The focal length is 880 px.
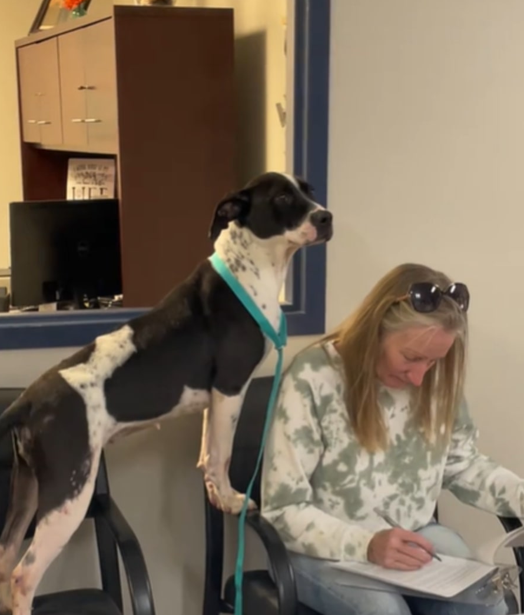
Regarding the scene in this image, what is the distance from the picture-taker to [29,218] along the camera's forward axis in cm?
279

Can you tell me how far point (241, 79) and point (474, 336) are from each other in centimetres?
147

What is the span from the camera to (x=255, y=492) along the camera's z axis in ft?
6.46

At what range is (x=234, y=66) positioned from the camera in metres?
3.07

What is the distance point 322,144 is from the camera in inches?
82.5

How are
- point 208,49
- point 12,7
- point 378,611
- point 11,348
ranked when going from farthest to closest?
1. point 12,7
2. point 208,49
3. point 11,348
4. point 378,611

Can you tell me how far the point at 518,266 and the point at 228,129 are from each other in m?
1.18

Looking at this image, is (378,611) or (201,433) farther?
(201,433)

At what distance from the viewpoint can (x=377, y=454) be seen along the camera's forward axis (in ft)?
5.94

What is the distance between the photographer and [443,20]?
2.15 meters

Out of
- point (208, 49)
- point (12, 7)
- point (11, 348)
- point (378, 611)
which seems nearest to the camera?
point (378, 611)

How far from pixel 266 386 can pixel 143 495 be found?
0.41 meters

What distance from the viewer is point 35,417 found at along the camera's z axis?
1536 millimetres

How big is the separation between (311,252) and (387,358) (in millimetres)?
456

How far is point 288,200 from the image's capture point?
61.1 inches

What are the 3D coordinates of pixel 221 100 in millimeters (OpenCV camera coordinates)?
(-138, -707, 3024)

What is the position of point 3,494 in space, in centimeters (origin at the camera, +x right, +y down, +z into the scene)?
(-54, 39, 185)

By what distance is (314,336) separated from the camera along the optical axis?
2189 millimetres

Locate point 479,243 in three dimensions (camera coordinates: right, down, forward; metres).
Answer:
(0.56, -0.17, 2.29)

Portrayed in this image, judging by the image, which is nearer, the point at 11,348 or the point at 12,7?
the point at 11,348

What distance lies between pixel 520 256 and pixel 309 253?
1.97 feet

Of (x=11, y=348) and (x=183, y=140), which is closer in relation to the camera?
(x=11, y=348)

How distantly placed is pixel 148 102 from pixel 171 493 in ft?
4.64
